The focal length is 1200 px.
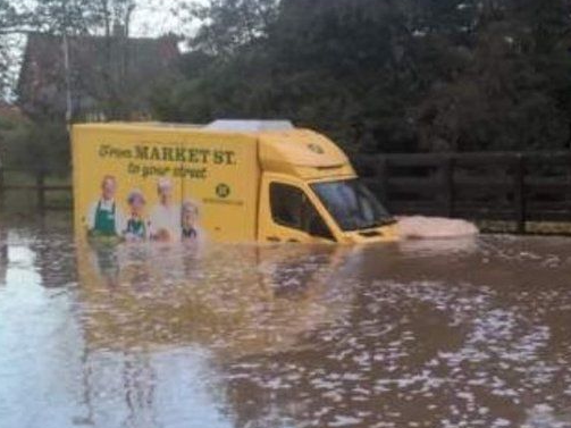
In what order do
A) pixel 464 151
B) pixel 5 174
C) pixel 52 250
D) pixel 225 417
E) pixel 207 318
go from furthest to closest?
pixel 5 174 > pixel 464 151 > pixel 52 250 > pixel 207 318 > pixel 225 417

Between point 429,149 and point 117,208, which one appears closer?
point 117,208

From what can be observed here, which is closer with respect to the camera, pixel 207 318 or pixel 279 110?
pixel 207 318

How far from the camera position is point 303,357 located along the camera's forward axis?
10523mm

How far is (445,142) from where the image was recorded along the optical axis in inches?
1063

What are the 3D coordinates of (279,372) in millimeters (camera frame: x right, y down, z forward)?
(-46, 1307, 9878)

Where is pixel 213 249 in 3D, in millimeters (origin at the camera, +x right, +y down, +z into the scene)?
(-1167, 577, 19773)

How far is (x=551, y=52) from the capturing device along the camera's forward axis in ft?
94.7

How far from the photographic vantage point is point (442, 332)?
1157 centimetres

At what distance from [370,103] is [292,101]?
1.84 metres

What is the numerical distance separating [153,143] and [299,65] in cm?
832

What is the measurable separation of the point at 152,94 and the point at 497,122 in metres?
9.38

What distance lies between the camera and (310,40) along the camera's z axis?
2832 cm

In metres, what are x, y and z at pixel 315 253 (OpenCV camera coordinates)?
(0.46, 0.61, 18.54)

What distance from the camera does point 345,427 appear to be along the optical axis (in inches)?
319

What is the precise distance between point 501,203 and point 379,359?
13.0 meters

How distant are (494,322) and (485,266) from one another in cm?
491

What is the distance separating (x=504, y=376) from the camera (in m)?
9.49

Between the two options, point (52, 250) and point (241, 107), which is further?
point (241, 107)

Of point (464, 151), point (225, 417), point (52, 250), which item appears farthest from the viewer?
point (464, 151)

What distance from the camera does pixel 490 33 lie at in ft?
89.7

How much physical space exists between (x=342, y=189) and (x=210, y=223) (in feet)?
7.72

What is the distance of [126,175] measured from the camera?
21604 millimetres
